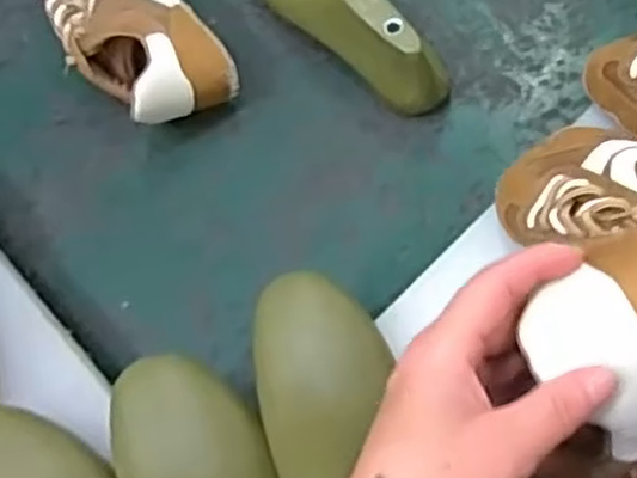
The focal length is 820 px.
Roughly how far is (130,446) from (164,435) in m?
0.020

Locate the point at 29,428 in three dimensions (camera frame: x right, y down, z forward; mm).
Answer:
(-168, 112, 594)

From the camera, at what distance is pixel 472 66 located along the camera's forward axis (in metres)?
0.695

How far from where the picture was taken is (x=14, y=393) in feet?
2.080

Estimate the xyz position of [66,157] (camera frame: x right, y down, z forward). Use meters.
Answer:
(-0.203, -0.075, 0.773)

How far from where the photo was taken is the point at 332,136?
0.704m

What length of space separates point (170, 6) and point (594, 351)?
53.6 centimetres

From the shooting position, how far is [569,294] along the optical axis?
31.1 cm

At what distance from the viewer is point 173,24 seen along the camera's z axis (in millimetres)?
699

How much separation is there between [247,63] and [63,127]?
164 mm

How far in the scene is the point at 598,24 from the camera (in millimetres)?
685

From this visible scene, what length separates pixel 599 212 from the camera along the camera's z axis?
1.527 ft

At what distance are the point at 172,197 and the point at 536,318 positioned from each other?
0.461 meters

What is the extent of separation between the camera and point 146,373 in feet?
1.901

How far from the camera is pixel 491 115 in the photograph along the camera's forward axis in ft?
2.203

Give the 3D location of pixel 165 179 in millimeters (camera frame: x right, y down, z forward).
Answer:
(-118, -53, 736)
